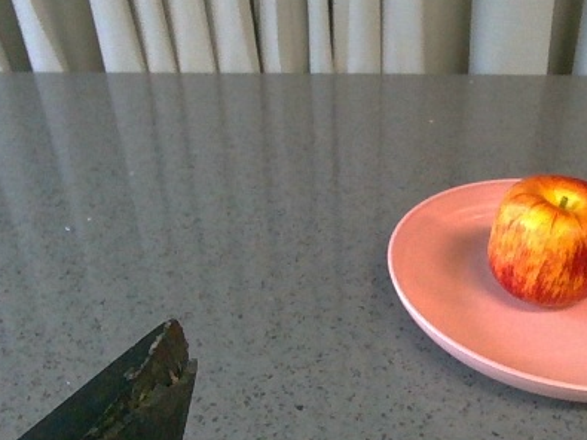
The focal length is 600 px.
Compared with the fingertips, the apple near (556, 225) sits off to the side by 8.4 centimetres to the right.
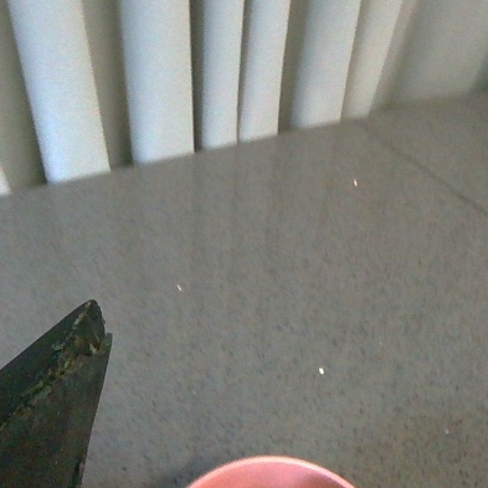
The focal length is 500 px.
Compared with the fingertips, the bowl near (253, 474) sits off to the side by 1.1 centimetres to the left.
